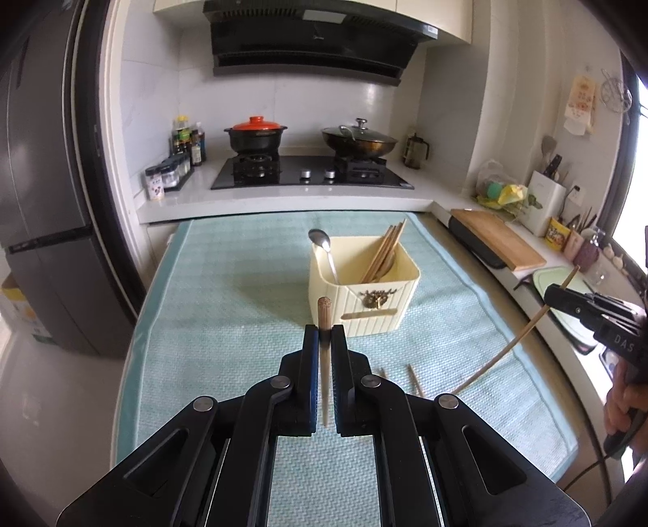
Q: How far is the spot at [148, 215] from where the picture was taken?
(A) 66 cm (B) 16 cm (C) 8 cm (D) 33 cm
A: A
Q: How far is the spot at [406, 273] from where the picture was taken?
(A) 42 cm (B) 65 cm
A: A
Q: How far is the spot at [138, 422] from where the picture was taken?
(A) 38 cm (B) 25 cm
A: B
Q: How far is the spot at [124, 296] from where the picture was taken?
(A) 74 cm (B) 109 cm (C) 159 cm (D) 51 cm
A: A
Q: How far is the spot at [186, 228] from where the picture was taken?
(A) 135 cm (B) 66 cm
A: B
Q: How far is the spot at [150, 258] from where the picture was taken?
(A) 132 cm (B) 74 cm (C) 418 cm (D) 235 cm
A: B
